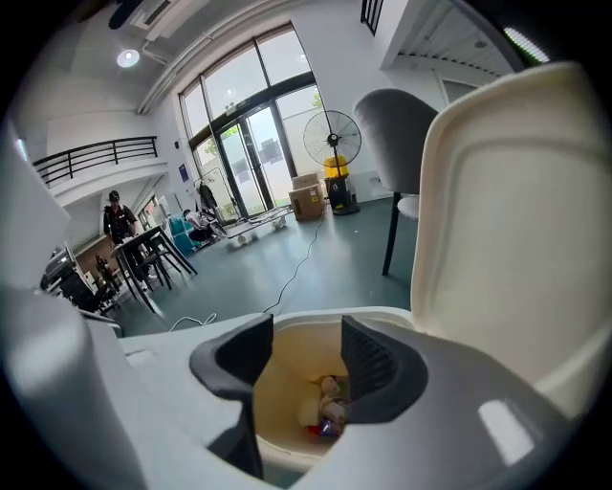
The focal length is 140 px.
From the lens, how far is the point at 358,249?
3.726 ft

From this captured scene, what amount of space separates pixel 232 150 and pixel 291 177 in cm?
164.0

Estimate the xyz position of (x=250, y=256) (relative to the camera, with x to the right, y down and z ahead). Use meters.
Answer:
(-0.645, 0.148, 1.577)

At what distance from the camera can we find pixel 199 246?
287.6cm

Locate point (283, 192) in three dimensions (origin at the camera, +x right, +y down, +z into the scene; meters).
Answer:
(-0.542, -1.192, 3.239)

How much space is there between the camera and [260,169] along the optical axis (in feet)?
9.892

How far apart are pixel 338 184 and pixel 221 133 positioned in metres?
3.162

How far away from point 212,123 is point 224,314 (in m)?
4.242

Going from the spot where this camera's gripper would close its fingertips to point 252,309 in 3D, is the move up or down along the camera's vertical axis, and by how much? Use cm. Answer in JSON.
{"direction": "down", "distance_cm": 35.6}

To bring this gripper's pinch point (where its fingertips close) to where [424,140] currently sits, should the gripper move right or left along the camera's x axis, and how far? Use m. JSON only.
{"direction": "right", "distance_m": 0.250}

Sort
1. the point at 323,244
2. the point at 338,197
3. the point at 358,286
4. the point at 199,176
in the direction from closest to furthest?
the point at 358,286 < the point at 323,244 < the point at 338,197 < the point at 199,176

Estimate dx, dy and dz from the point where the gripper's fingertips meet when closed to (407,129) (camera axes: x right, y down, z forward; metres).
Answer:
(0.221, -0.296, 0.115)

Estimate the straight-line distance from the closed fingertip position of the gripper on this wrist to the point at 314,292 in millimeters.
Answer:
770

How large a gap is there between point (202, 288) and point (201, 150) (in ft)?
12.855

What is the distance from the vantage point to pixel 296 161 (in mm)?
2821

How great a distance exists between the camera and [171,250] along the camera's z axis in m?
1.461

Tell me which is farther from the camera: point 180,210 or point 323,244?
point 180,210

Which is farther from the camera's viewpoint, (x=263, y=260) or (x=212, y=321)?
(x=263, y=260)

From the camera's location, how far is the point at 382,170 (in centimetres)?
37.7

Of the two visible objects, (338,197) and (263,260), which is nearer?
(263,260)

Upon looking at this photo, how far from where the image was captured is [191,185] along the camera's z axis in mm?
3129

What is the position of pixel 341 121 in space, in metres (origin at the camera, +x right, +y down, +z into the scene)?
(0.595, -2.088, 1.985)

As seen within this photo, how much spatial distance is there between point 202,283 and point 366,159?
2.974 m

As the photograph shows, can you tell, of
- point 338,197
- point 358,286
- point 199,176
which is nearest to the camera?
point 358,286

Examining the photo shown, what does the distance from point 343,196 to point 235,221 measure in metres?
2.643

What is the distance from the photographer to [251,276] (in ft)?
3.950

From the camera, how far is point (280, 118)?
8.009ft
